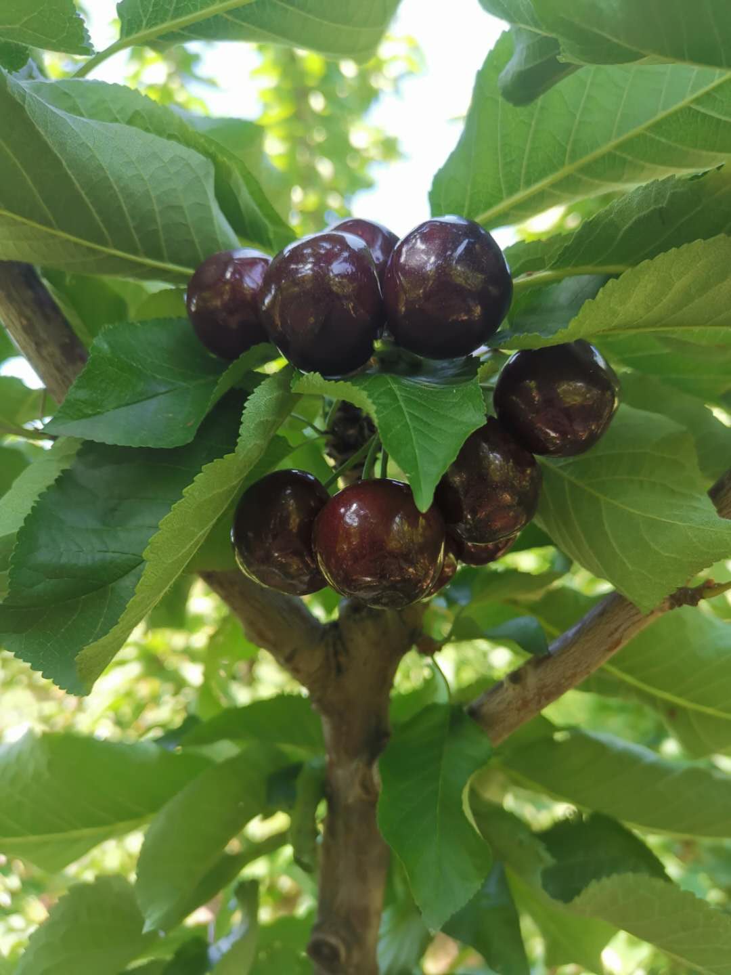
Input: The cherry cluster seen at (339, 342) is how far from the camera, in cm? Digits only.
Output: 25.2
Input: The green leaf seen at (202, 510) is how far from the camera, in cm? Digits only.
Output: 23.5
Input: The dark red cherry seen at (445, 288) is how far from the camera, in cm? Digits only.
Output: 24.6
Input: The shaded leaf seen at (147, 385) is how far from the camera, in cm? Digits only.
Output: 27.2
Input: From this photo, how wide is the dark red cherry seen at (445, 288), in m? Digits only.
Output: 0.027
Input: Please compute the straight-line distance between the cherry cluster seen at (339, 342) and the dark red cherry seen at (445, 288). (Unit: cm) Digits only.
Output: 2.3
